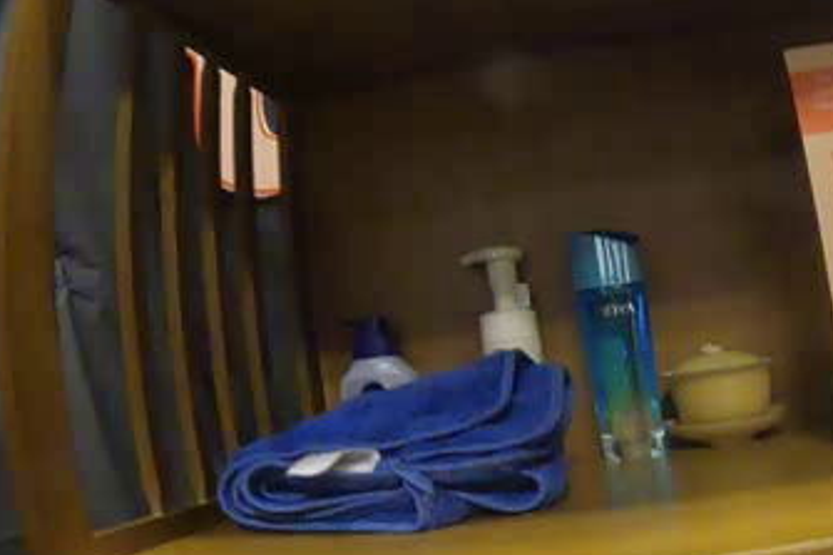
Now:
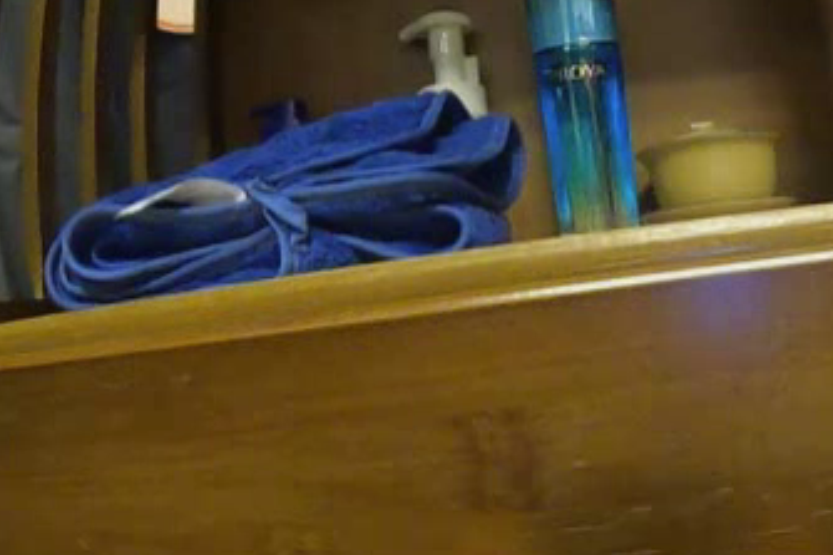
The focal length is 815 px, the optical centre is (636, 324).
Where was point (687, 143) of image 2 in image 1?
[700, 372]
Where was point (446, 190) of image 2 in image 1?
[526, 460]
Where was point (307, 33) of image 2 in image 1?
[379, 240]
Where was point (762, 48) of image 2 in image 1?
[759, 267]
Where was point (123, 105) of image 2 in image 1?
[238, 325]
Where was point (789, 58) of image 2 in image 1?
[781, 276]
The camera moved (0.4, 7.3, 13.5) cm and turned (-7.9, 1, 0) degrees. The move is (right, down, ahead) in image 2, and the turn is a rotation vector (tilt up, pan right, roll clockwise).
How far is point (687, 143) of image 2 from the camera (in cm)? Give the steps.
Same point in image 1: (700, 372)
Lens distortion: too large to triangulate
Estimated depth ≈ 46.2 cm
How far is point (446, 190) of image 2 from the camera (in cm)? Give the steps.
Same point in image 1: (526, 460)
Lens distortion: too large to triangulate
Estimated depth ≈ 30.3 cm
